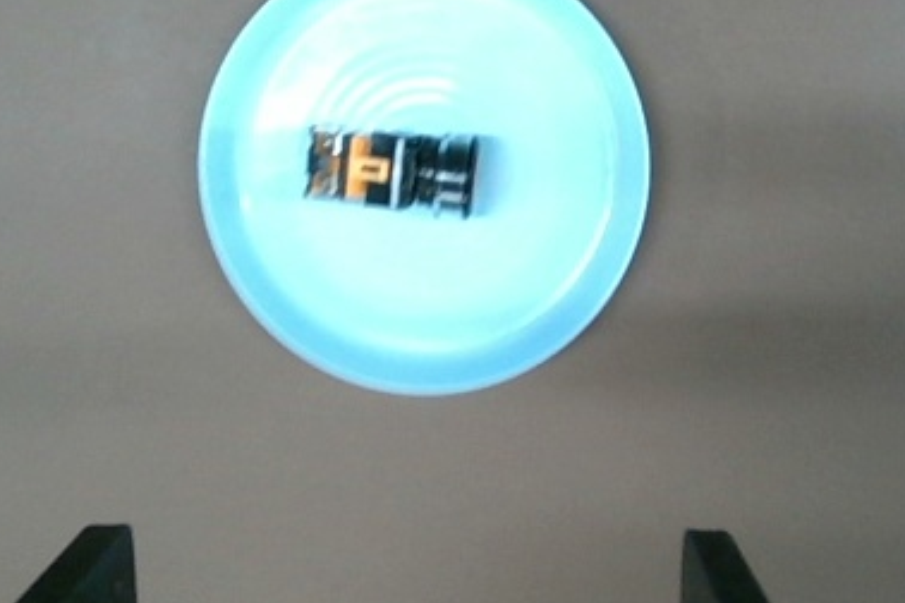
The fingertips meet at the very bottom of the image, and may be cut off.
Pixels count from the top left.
(1) What up/down adjustment of the end effector, in its own frame, centers it on the blue plate at (x=436, y=39)?
A) up 4.8 in
B) down 4.8 in
Solution: A
(2) The blue plate at (x=436, y=39): still ahead of the fingertips after they advance 13 in in the direction they face?
A) No
B) Yes
Solution: A
